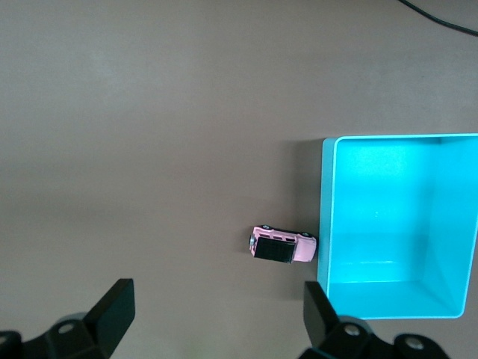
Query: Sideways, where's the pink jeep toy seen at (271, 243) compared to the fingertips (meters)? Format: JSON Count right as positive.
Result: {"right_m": 0.07}
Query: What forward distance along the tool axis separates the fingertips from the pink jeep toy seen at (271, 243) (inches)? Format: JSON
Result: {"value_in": 14}
